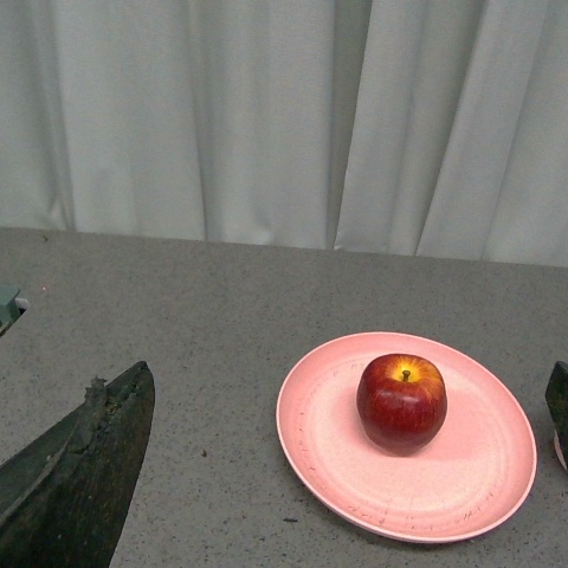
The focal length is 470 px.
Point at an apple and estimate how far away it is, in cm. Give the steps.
Location: (401, 399)
Edge pixels: (401, 354), (401, 453)
Apparent span = 453 - 354 = 99 px
Physical span ≈ 8.4 cm
Distance from the camera = focal length · physical span / apparent span = 470 · 8.4 / 99 = 39.9 cm
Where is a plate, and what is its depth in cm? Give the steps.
Location: (451, 491)
Edge pixels: (286, 377), (524, 496)
Apparent span = √((524 - 286)² + (496 - 377)²) = 266 px
Physical span ≈ 22.2 cm
Distance from the camera = focal length · physical span / apparent span = 470 · 22.2 / 266 = 39.2 cm
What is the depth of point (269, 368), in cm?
50.9
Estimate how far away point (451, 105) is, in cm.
61.3
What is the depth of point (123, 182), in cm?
69.8
